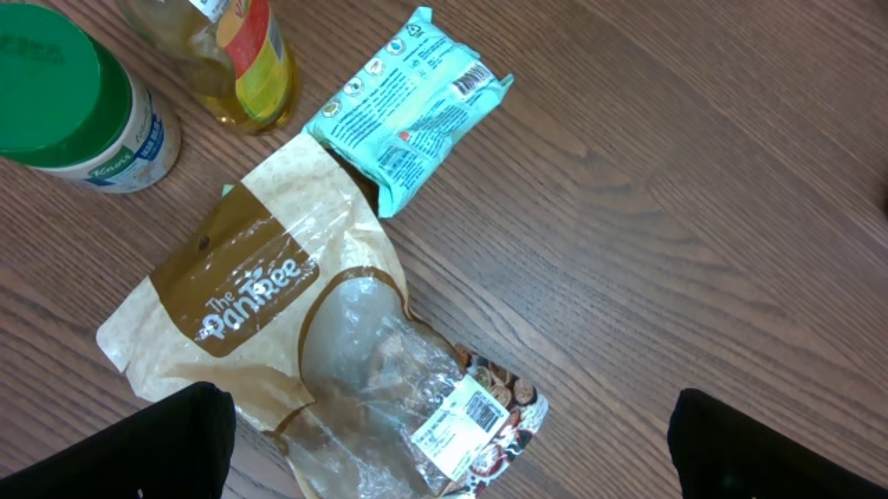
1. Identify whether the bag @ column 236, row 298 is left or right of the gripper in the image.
It's left for the bag @ column 236, row 298.
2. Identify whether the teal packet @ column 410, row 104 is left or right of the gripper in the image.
It's left for the teal packet @ column 410, row 104.
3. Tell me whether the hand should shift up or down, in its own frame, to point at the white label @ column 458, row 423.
To aim directly at the white label @ column 458, row 423, the end effector must shift, in its own frame, down.
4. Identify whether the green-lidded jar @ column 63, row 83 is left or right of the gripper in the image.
It's left for the green-lidded jar @ column 63, row 83.
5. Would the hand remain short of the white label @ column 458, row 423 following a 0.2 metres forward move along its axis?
no
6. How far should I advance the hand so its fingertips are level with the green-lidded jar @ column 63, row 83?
Approx. 13.0 centimetres.
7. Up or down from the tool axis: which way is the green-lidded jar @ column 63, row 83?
You'd move up.
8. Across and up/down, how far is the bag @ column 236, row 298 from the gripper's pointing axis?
The sideways and vertical offset from the gripper's axis to the bag @ column 236, row 298 is 10.4 centimetres left and 4.8 centimetres down.
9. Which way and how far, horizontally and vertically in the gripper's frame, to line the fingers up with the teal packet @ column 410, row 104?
Move the gripper 2.1 centimetres left and 3.1 centimetres up.
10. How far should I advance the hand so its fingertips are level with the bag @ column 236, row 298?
12.0 centimetres more.
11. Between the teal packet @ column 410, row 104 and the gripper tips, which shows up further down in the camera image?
In the camera image, the gripper tips appear further down.
